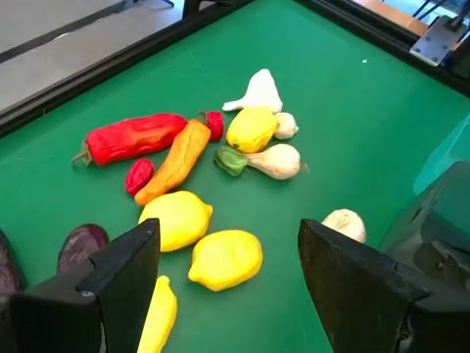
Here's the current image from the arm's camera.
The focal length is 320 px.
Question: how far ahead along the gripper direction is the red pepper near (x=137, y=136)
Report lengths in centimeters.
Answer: 23.5 centimetres

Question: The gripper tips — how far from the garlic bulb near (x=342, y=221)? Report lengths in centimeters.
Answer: 25.4 centimetres

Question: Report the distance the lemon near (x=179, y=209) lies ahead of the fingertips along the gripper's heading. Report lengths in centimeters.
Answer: 15.9 centimetres

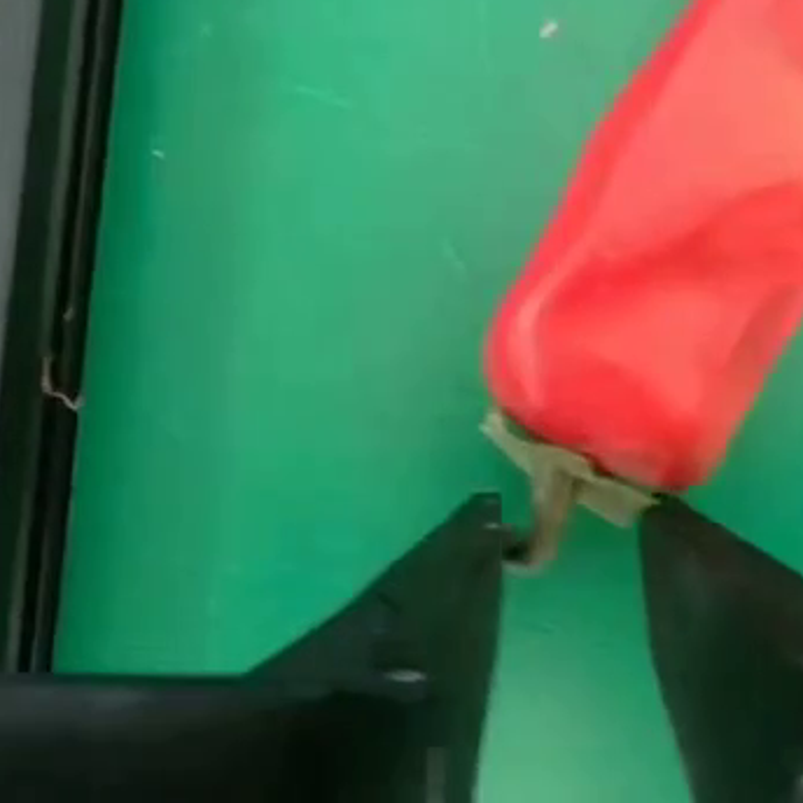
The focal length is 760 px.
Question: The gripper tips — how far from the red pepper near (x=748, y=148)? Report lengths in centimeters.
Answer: 5.5 centimetres

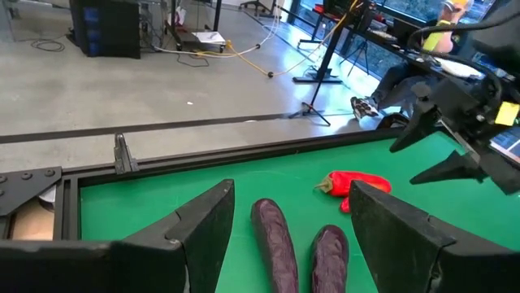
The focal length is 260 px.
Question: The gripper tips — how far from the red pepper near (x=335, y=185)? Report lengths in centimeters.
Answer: 30.6 centimetres

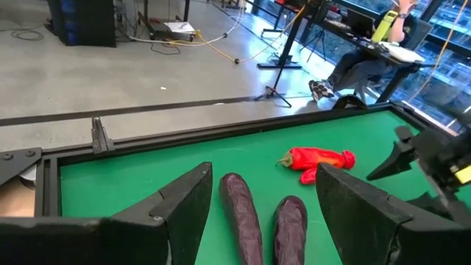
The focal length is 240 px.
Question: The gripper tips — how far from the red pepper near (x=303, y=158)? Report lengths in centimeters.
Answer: 30.7 centimetres

